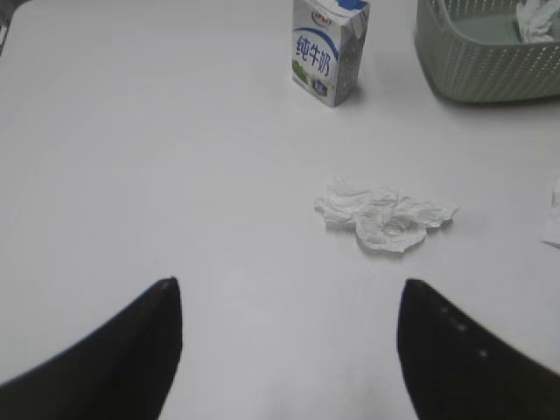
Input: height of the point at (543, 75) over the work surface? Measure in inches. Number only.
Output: 2
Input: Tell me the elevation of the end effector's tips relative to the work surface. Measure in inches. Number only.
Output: 9
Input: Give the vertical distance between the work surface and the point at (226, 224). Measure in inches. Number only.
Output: 0
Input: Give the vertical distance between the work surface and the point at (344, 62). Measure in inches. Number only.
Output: 2
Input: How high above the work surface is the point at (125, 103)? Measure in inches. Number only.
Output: 0
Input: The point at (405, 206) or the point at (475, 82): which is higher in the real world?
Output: point at (475, 82)
